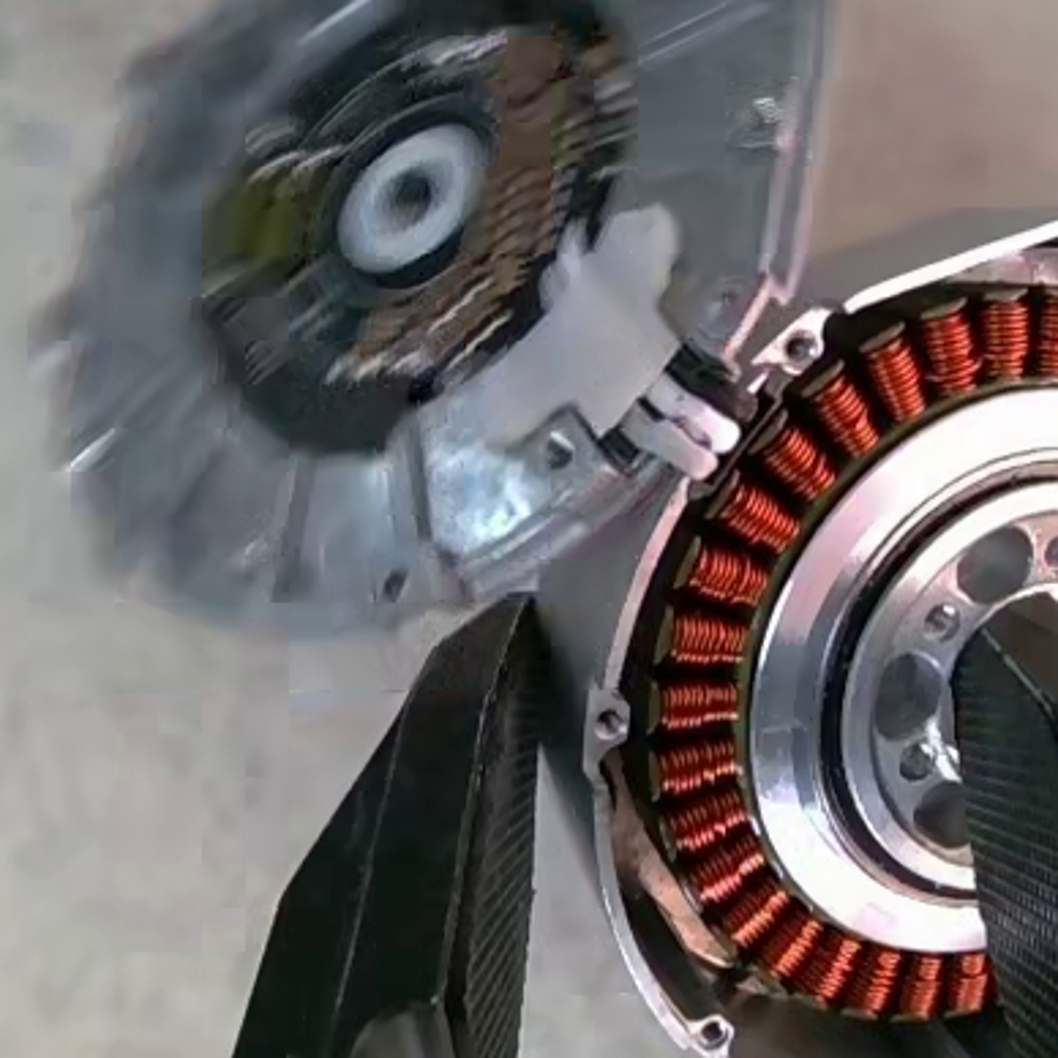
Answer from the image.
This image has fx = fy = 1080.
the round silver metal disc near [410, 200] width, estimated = 20 mm
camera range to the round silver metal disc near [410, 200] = 118 mm
